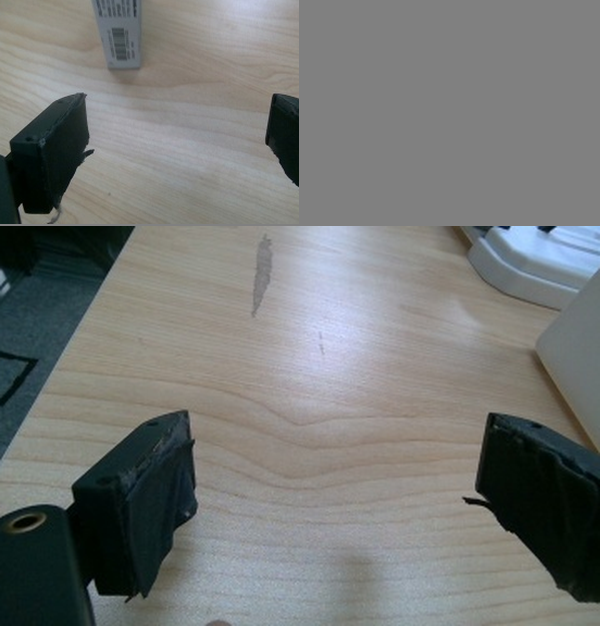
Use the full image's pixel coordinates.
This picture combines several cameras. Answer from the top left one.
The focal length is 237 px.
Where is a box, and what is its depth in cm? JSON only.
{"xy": [115, 17], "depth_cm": 14.8}
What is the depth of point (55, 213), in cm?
14.8
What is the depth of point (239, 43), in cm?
21.4
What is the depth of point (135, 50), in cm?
17.8
